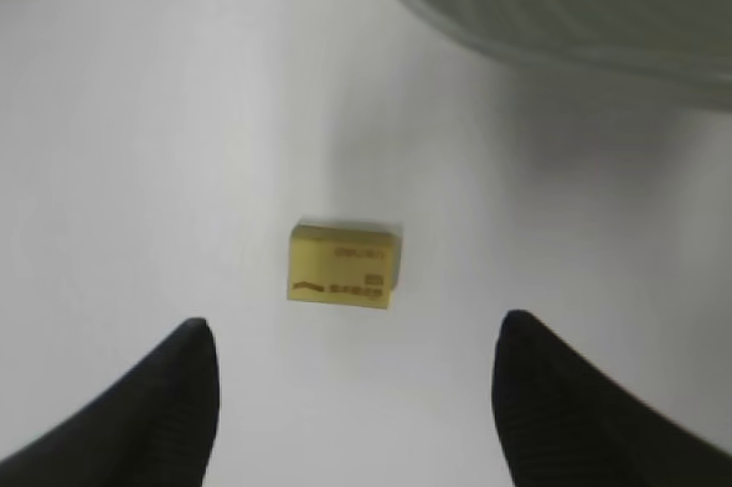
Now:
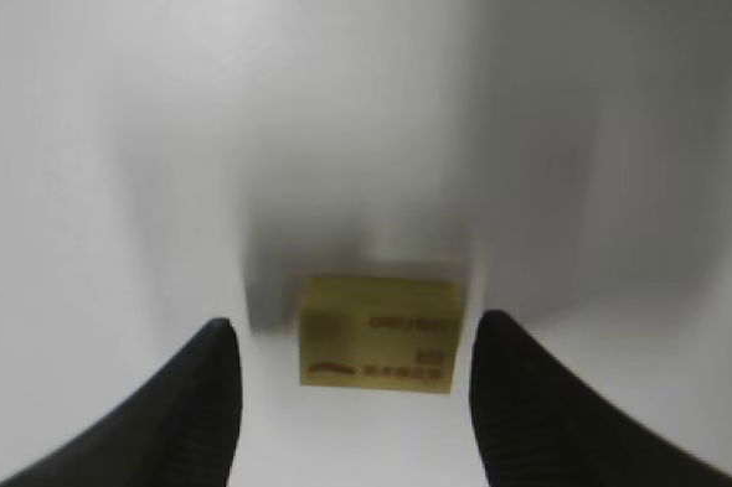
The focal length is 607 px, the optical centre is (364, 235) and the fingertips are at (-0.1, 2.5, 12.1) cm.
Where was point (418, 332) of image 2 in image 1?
[366, 260]
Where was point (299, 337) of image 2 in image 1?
[288, 263]
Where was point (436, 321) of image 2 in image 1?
[377, 251]
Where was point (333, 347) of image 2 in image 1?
[309, 270]
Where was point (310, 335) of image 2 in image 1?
[295, 261]
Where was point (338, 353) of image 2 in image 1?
[313, 275]
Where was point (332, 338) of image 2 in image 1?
[309, 263]
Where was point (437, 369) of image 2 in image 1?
[379, 289]
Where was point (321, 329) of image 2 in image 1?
[303, 256]
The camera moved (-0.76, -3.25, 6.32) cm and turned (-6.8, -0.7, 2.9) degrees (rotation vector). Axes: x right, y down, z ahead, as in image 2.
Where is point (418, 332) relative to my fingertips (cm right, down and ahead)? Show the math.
Match in image 1: (366, 260)
Lens distortion: small
With the camera's turn undone = (366, 260) rotated by (6.8, 0.7, -2.9) degrees = (373, 188)
Parallax in y = 188 - 332 = -144 px
Pixels from centre = 188 - 235 = -47 px
Depth = (focal length * move down - pixels from centre * move ahead) / parallax = (607 * (-3.25) - (-47) * 6.32) / (-144) = (-1972.75 - (-297.04)) / (-144) = -1675.71 / (-144) = 11.6 cm
Right of the camera = (x - centre x) * depth / focal length = (418 - 364) * 11.6 / 607 = 1.0 cm
Down from the camera = (y - centre y) * depth / focal length = (332 - 235) * 11.6 / 607 = 1.9 cm
Offset = (right, down, depth) - fingertips = (1.0, 1.9, 11.6) - (-0.1, 2.5, 12.1) = (1.1, -0.6, -0.5) cm
Is that point where the fingertips would close? yes
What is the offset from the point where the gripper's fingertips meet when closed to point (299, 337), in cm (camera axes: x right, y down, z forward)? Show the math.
Match in image 1: (288, 263)
Lens distortion: small
With the camera's turn undone = (288, 263) rotated by (6.8, 0.7, -2.9) degrees = (295, 195)
Parallax in y = 195 - 337 = -142 px
Pixels from centre = 195 - 235 = -40 px
Depth = (focal length * move down - pixels from centre * move ahead) / parallax = (607 * (-3.25) - (-40) * 6.32) / (-142) = (-1972.75 - (-252.8)) / (-142) = -1719.95 / (-142) = 12.1 cm
Right of the camera = (x - centre x) * depth / focal length = (299 - 364) * 12.1 / 607 = -1.3 cm
Down from the camera = (y - centre y) * depth / focal length = (337 - 235) * 12.1 / 607 = 2.0 cm
Offset = (right, down, depth) - fingertips = (-1.3, 2.0, 12.1) - (-0.1, 2.5, 12.1) = (-1.2, -0.5, 0.0) cm
Is that point where the fingertips would close? yes
